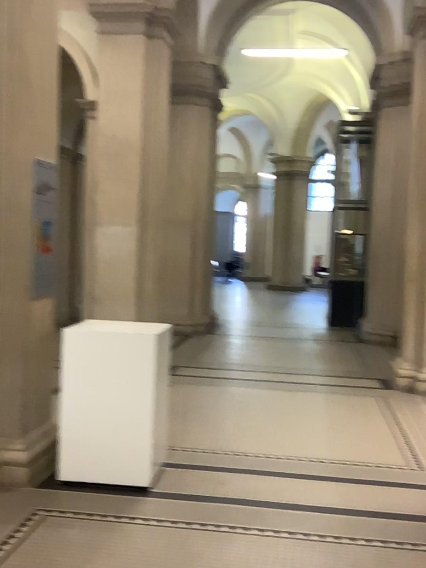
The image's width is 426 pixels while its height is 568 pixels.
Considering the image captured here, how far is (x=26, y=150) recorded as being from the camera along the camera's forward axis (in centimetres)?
470

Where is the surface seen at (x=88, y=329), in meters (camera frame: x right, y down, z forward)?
(-0.79, 0.29, 4.67)

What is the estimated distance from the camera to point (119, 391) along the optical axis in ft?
15.2

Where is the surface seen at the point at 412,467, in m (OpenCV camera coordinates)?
(1.35, 1.24, 5.01)

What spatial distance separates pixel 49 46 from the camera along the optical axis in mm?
4785

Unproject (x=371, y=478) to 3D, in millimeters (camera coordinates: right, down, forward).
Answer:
(1037, 1270, 4845)

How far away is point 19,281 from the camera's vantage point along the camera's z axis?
4744 millimetres

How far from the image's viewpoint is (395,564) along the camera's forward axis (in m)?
3.65

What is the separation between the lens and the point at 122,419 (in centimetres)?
464

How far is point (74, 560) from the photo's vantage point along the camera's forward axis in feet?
11.6

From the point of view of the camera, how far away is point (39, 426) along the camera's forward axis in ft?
16.1

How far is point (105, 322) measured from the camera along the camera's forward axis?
476 cm
